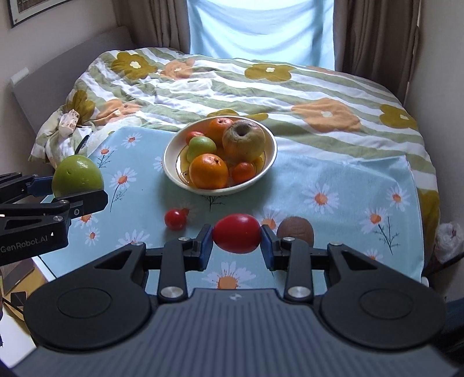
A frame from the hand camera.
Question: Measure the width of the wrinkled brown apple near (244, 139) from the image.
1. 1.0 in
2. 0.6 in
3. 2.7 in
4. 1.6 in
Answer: 3

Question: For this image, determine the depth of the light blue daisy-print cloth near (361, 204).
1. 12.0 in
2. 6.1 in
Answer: 1

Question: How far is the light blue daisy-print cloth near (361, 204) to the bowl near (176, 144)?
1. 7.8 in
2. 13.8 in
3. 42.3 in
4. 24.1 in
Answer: 2

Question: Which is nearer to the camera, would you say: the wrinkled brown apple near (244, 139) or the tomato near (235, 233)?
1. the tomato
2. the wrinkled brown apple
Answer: 1

